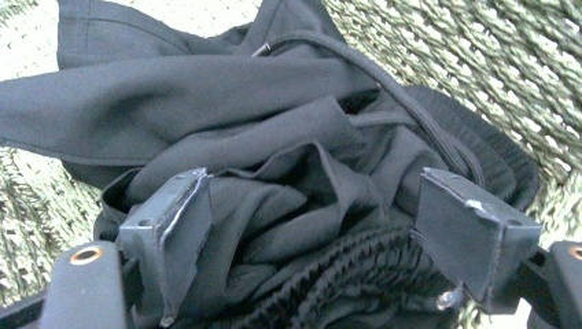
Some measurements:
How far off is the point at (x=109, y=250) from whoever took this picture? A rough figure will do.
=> Roughly 6 cm.
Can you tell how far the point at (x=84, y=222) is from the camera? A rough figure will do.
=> 19 cm, roughly.
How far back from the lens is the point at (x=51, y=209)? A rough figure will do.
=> Roughly 19 cm from the viewpoint.
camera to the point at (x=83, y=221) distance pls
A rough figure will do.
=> Roughly 19 cm.
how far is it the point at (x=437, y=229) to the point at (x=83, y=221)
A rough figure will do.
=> ~21 cm
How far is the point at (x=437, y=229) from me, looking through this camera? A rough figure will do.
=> Around 9 cm.
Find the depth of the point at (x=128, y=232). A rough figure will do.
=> 6 cm.
